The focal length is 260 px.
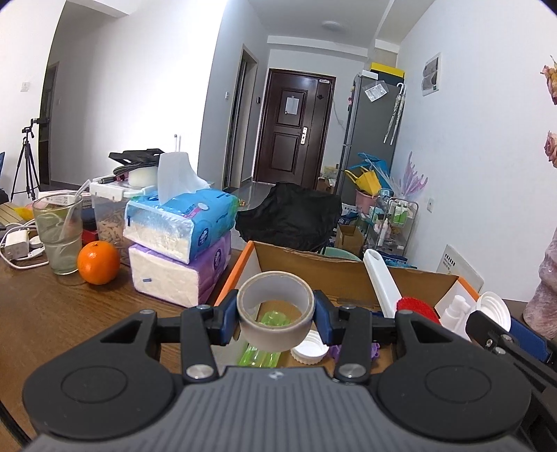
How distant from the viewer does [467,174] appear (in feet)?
3.66

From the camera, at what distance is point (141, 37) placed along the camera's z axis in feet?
6.76

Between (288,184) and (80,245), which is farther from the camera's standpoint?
(288,184)

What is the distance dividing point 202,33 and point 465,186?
2.67 m

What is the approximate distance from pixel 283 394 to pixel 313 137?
4.60 metres

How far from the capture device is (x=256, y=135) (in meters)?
4.29

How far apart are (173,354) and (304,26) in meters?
4.26

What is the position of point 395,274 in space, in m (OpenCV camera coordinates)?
(0.167, 0.061, 0.340)

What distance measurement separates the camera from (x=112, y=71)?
2.24 meters

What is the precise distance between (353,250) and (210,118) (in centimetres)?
195.3

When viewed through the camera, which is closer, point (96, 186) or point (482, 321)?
point (482, 321)

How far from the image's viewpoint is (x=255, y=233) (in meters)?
1.46

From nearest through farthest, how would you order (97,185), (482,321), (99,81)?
(482,321)
(97,185)
(99,81)

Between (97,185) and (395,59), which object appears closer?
(97,185)

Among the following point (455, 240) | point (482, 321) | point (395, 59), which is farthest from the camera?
point (395, 59)

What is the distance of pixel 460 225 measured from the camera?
1.14 metres

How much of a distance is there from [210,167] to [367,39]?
300.4 cm

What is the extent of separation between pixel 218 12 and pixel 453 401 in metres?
3.03

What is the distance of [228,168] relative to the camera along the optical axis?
3514 mm

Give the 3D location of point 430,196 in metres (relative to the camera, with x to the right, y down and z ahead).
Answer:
(1.054, -0.245, 1.558)

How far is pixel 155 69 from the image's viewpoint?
7.192ft

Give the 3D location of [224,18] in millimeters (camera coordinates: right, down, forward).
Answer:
(-556, -2228, 1988)

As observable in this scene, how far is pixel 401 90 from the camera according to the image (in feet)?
7.55
